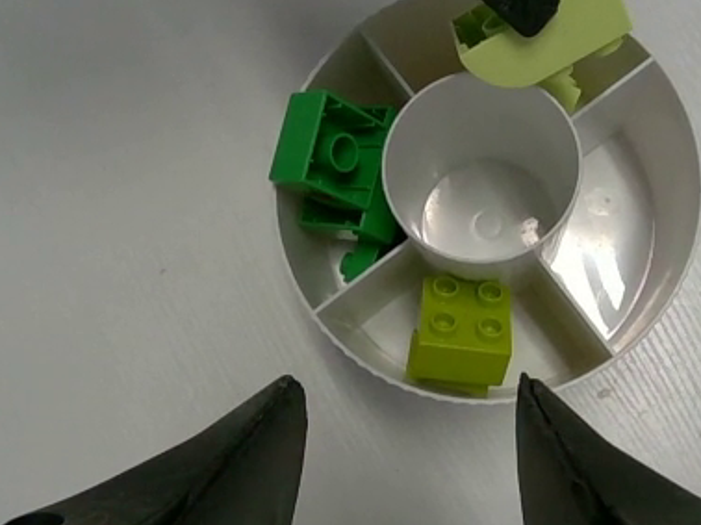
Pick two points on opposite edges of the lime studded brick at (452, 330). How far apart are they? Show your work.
True span ≈ 3.1 cm
Edge pixels: (420, 324), (511, 343)
Span in the image = √((511 − 420)² + (343 − 324)²) = 93 px
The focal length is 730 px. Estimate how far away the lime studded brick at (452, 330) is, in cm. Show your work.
Depth = focal length × true span / span in the image = 730 × 3.1 / 93 = 24.3 cm
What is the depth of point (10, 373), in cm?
35.7
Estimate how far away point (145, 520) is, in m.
0.077
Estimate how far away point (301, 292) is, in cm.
25.2
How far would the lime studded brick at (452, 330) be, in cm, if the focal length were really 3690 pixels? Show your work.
Depth = focal length × true span / span in the image = 3690 × 3.1 / 93 = 123.0 cm
